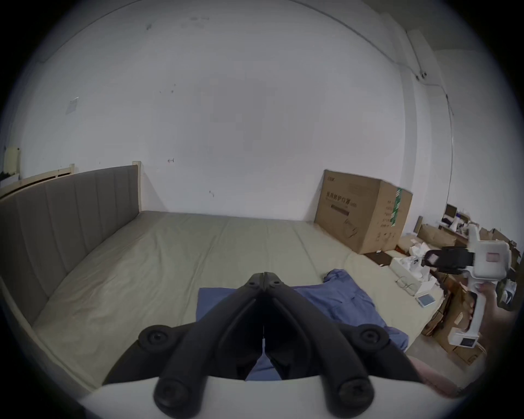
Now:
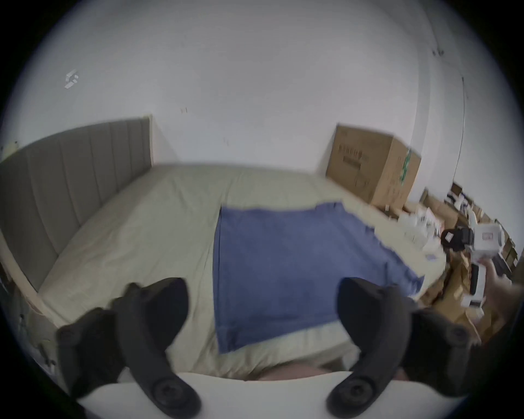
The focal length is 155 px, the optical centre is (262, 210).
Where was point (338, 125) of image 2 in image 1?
[326, 171]
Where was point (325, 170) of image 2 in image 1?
[313, 216]
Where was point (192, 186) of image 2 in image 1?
[173, 244]
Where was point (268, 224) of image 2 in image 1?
hidden
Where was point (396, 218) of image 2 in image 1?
[389, 262]
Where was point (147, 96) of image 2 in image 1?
[136, 142]
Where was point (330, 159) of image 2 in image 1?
[319, 205]
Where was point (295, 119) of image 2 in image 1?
[281, 168]
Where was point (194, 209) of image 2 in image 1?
[170, 273]
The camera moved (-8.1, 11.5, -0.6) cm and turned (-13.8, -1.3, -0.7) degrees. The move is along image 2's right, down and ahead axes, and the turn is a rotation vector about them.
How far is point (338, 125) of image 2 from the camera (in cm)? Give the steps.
Same point in image 1: (326, 171)
Lens distortion: too large to triangulate
Depth by eye ≈ 114.6 cm
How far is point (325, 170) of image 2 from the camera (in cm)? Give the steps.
Same point in image 1: (313, 216)
Lens distortion: small
Without the rotation = (313, 216) rotated by (13.8, 1.3, 0.7) degrees = (318, 179)
Shift in y = 179 - 170 = 9 px, too small to triangulate
Depth by eye ≈ 136.1 cm
